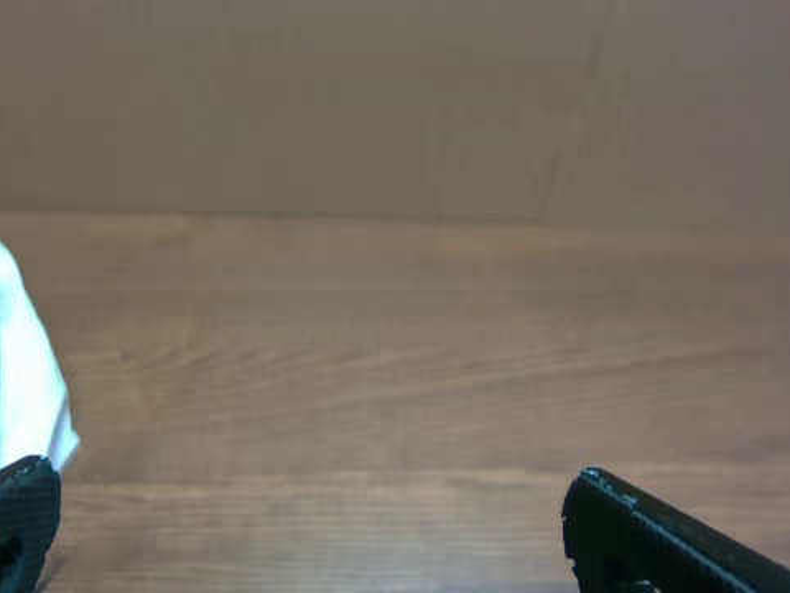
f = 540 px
Estimate the left/right move needed to align the gripper with the white garment seen at (5, 422).
left by 166 mm
Still short of the white garment seen at (5, 422) after the jaws advance 63 mm straight ahead?
yes
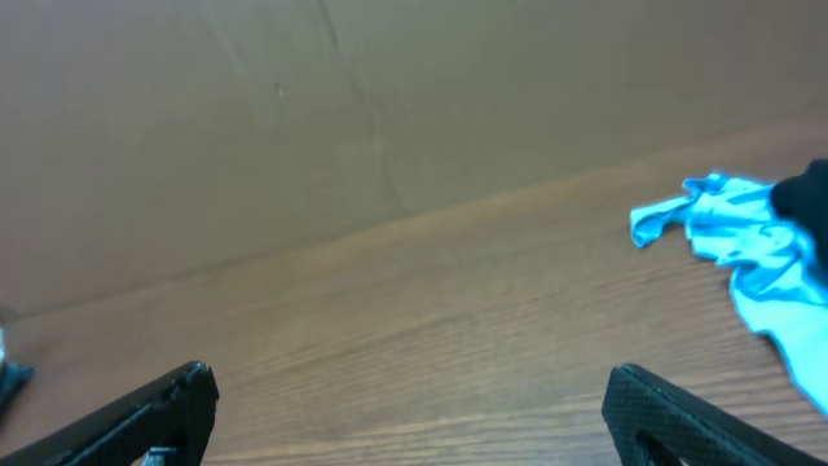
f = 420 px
Estimate the left/right move needed to align the gripper with the black cloth seen at (797, 193).
right by 318 mm
Still short of the black cloth seen at (797, 193) after the jaws advance 200 mm straight ahead?
yes
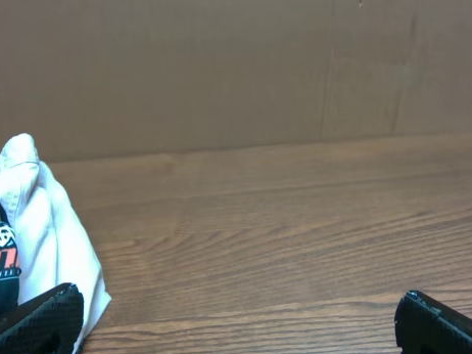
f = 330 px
Estimate the left/right move needed to align the gripper with the white garment seen at (55, 250).
left by 173 mm
Still short of the white garment seen at (55, 250) after the jaws advance 90 mm straight ahead?
yes
